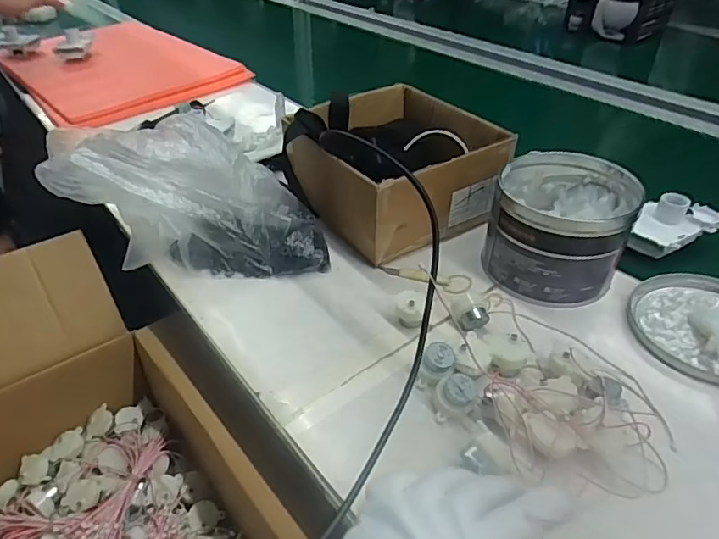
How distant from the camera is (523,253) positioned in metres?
0.501

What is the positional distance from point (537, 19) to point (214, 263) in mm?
1242

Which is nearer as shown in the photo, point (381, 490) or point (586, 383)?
point (381, 490)

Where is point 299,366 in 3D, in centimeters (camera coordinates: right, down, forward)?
(-5.5, 8.8, 46.3)

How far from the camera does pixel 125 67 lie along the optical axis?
1021mm

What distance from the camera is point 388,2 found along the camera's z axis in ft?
4.937

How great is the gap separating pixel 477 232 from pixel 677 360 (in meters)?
0.225

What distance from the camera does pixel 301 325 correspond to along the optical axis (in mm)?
503

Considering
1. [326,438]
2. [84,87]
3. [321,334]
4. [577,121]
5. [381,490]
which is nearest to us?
[381,490]

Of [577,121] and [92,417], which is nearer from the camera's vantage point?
[92,417]

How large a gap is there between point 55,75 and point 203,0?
1.674 metres

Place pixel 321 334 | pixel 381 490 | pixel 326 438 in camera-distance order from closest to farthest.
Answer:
pixel 381 490 → pixel 326 438 → pixel 321 334

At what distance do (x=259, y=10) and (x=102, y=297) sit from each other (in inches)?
73.07

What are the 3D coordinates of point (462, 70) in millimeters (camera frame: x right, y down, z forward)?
(292, -571, 1506)

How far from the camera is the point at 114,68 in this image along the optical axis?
40.09 inches

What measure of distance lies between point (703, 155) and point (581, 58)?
318mm

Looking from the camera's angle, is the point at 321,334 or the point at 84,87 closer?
the point at 321,334

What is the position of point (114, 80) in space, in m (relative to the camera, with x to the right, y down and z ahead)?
(-0.486, -0.374, 0.977)

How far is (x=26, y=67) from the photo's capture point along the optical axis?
101.8cm

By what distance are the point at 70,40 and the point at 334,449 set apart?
1057mm

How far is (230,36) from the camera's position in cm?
234.6

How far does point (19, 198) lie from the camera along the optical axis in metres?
1.159

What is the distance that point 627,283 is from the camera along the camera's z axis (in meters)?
0.525
